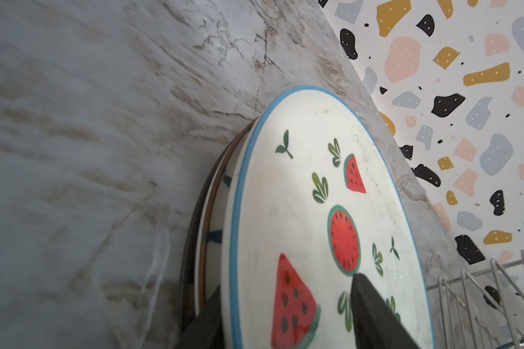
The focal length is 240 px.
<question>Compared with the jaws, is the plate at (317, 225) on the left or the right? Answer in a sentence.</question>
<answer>In the photo, the plate at (317, 225) is found to the right of the gripper.</answer>
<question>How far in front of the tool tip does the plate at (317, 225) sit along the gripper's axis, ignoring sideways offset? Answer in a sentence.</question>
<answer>The approach-axis offset between the TCP and the plate at (317, 225) is 5.0 centimetres.</answer>
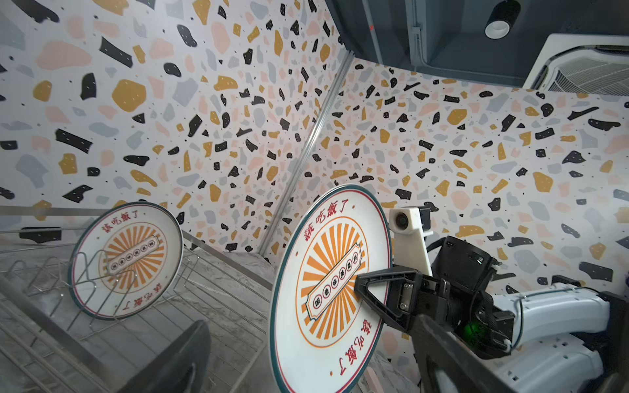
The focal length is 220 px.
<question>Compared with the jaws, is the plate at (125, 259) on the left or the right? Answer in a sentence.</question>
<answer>In the photo, the plate at (125, 259) is found to the left of the gripper.</answer>
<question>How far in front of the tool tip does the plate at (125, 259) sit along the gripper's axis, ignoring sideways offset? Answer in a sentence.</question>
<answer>The approach-axis offset between the TCP and the plate at (125, 259) is 23.4 centimetres.</answer>
